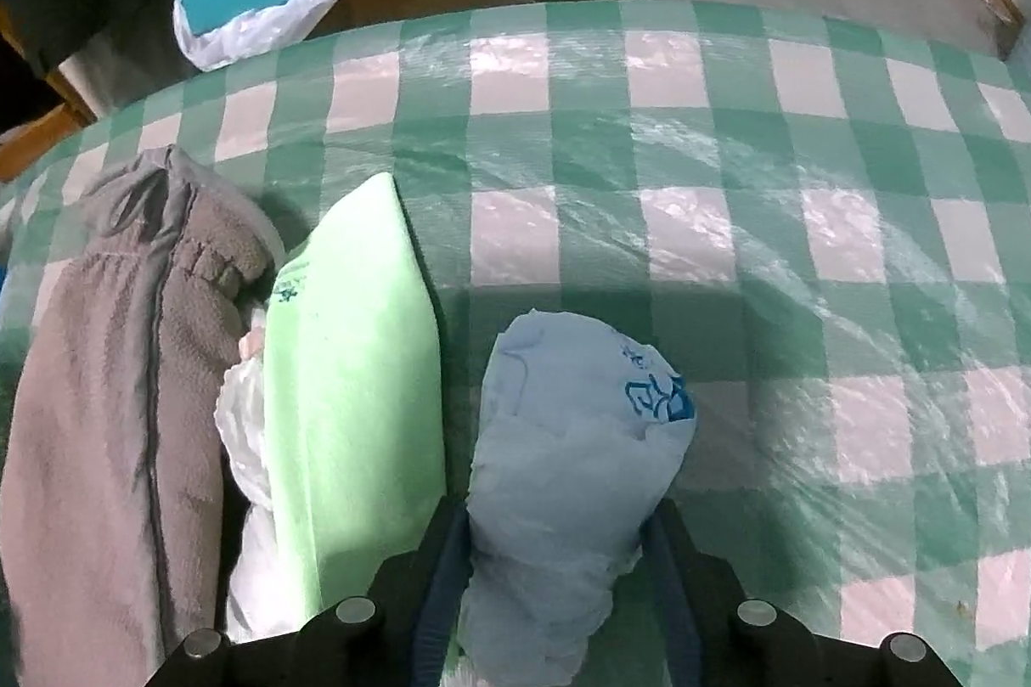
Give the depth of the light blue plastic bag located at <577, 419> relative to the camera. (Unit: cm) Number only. 11.0
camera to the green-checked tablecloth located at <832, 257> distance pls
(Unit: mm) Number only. 161
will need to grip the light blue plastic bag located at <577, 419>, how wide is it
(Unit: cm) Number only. 4.1
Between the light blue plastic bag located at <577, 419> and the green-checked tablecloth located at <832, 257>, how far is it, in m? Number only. 0.117
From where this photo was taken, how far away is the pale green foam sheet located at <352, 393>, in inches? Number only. 5.0
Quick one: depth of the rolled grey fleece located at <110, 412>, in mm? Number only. 109
